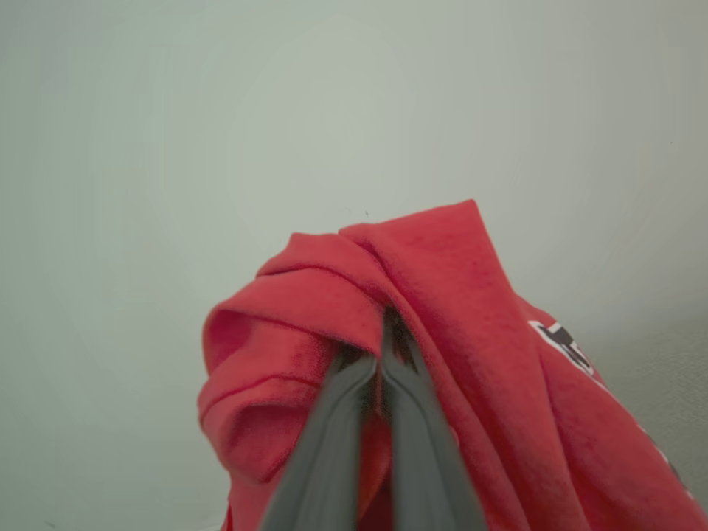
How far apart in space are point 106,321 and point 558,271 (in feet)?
2.789

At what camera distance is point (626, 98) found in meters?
0.572

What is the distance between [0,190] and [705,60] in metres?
1.242

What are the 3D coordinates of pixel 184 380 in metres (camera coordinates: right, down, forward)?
(-0.335, 0.227, 0.713)

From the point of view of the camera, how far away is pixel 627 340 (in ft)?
2.103

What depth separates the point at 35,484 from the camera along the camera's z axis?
0.782 meters

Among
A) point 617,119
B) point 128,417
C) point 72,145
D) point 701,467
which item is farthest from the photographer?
point 128,417

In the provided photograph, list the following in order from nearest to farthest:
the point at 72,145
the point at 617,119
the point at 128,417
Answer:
the point at 617,119 < the point at 72,145 < the point at 128,417

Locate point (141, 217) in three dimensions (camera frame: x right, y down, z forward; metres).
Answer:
(-0.373, -0.083, 0.665)

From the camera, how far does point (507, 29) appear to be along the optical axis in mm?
572

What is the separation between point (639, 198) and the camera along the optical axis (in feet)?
1.952

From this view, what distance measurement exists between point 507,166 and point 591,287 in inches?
10.86

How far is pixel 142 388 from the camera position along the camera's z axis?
28.40 inches

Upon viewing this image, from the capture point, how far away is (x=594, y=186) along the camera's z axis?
59.9 centimetres

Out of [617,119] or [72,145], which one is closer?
[617,119]

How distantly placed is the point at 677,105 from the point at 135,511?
1340 mm

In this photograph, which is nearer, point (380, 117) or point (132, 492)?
point (380, 117)

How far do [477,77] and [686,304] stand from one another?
0.580m

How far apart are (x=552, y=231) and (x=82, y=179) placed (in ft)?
2.714

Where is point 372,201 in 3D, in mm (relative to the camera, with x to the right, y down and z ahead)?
(30, -110, 633)

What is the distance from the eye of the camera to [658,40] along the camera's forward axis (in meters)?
0.552

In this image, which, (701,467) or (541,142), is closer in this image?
(701,467)

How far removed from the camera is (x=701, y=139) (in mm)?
570
